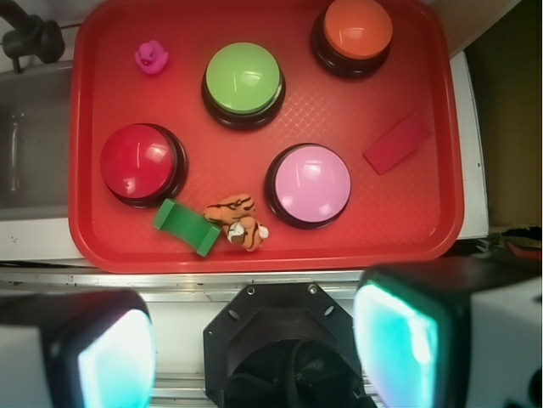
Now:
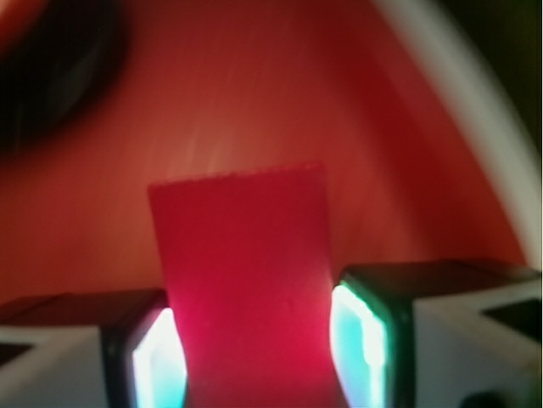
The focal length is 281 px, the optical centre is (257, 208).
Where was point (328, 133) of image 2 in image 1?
[421, 113]
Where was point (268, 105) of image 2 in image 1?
[409, 101]
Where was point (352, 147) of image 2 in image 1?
[426, 119]
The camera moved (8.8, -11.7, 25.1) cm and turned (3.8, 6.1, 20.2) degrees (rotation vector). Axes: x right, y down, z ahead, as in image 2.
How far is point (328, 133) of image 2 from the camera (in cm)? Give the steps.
Same point in image 1: (421, 113)
Lens distortion: too large to triangulate
Depth by eye ≈ 8.4 cm
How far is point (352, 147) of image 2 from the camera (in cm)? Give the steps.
Same point in image 1: (426, 119)
Lens distortion: too large to triangulate
Depth by eye ≈ 8.4 cm
